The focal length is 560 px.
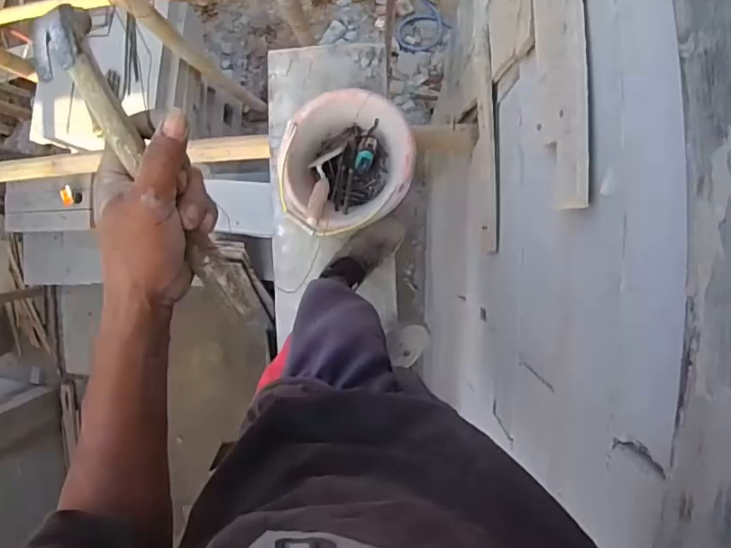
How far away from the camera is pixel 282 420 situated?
46.2 centimetres

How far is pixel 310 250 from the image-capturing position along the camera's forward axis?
4.286 feet

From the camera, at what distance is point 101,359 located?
32.9cm

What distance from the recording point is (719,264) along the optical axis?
0.269 metres

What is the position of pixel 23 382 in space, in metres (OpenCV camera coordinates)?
(-1.992, 0.668, 2.747)

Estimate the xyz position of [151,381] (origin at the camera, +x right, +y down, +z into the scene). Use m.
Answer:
(-0.146, 0.075, 0.353)

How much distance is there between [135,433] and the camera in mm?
337

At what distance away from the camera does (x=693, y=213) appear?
30.2cm

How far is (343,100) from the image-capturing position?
1133mm

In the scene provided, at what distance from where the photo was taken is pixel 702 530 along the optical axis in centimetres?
26.1

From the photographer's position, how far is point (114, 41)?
180.3 centimetres

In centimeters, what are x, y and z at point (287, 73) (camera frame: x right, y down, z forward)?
(-19.6, -48.9, 129.1)
